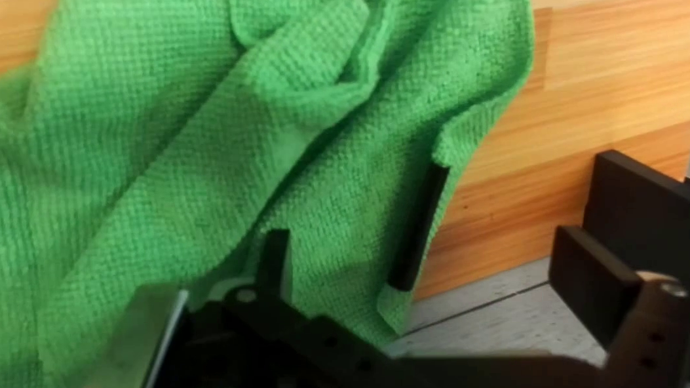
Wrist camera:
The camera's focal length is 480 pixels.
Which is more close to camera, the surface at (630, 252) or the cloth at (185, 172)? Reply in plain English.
Of the surface at (630, 252) and the cloth at (185, 172), the camera is closer to the cloth at (185, 172).
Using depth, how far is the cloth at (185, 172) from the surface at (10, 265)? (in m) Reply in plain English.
A string stretched from the cloth at (185, 172) to the surface at (10, 265) would measure 0.052m.
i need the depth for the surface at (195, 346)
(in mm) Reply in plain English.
The z-distance from the camera to the surface at (195, 346) is 101mm.
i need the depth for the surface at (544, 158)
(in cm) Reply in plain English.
The surface at (544, 158) has a depth from the camera of 18.9cm.
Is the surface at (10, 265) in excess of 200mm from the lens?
no
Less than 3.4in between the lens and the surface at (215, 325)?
no
